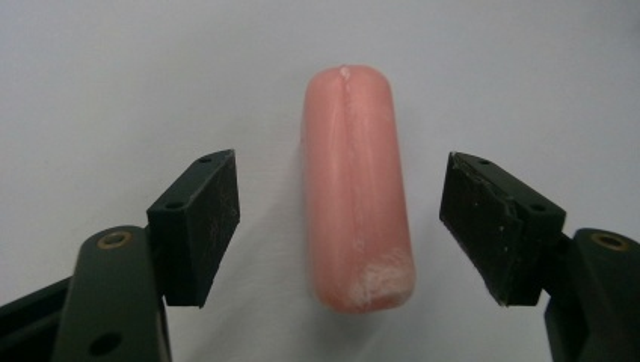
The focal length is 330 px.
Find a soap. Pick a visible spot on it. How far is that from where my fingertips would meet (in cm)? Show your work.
Where the fingertips would meet: pixel (334, 167), depth ~ 10.8 cm
Soap: pixel (363, 269), depth ~ 9.0 cm
Forward = object depth - fingertip depth = 9.0 - 10.8 = -1.8 cm
Right of the fingertips ~ 0.7 cm
Down from the fingertips ~ 2.9 cm
Straight-line distance = sqrt(forward**2 + right**2 + down**2) = sqrt((-1.8)**2 + 0.7**2 + 2.9**2) = 3.5 cm
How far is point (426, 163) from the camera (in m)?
0.159
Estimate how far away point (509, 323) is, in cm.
14.2
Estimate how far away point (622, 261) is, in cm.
6.2
